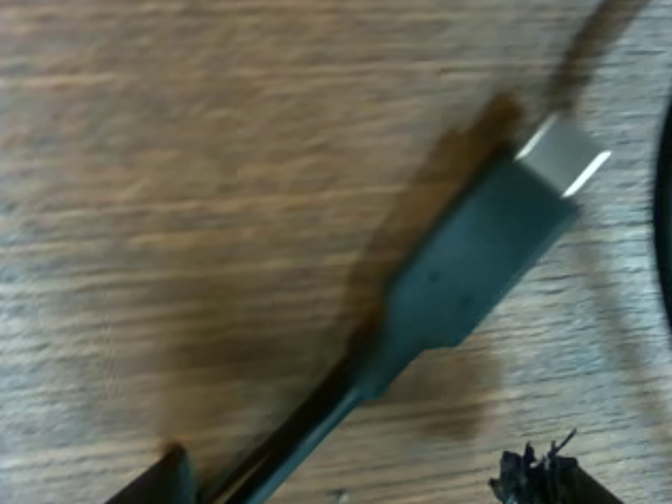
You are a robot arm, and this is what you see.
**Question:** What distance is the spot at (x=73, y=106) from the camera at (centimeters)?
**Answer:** Its depth is about 7.0 centimeters.

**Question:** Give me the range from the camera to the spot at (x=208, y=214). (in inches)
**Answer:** That's 3.1 inches.

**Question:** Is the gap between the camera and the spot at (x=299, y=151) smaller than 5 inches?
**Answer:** yes

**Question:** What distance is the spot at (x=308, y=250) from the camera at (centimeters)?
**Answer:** About 8.3 centimeters.

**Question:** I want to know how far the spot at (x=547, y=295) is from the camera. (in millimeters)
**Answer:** The spot at (x=547, y=295) sits about 92 millimeters away.

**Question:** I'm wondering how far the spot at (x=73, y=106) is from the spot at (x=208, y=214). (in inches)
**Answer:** They're about 0.7 inches apart.

